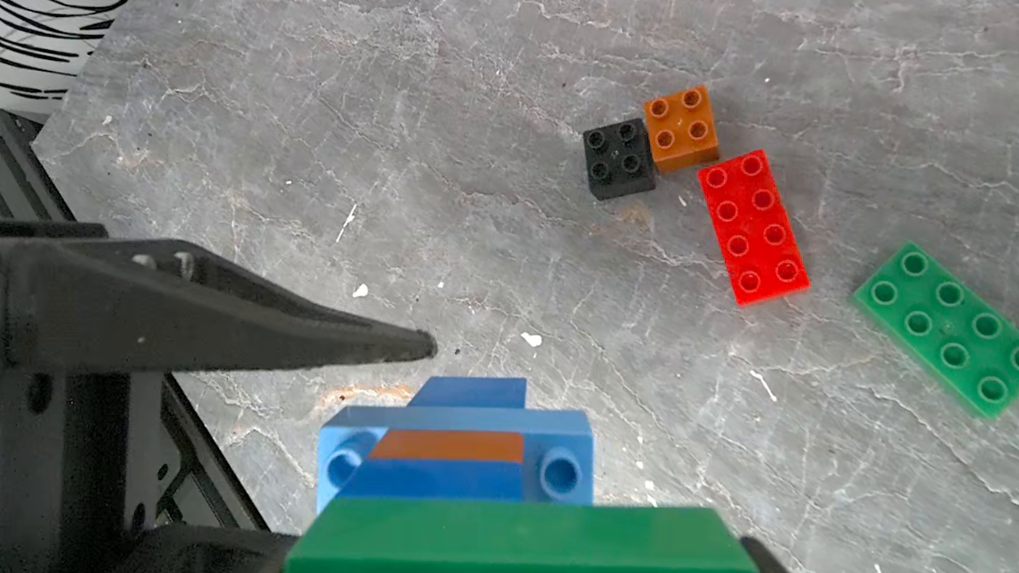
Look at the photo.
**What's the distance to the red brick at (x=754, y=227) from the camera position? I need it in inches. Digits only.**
10.9

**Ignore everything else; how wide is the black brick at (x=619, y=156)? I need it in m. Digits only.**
0.033

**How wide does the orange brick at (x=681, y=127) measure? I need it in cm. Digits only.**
3.2

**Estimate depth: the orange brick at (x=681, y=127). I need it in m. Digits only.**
0.301

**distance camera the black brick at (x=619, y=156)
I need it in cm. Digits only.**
30.9

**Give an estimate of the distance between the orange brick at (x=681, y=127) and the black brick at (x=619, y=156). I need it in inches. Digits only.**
1.3

